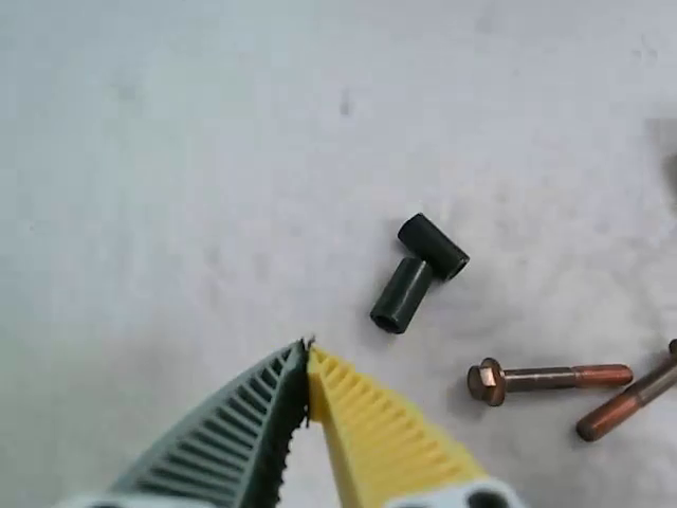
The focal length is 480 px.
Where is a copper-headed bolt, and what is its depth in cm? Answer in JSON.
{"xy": [490, 381], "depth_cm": 19.6}
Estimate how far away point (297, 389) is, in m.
0.112
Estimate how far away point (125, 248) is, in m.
0.232
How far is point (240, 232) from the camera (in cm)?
24.1
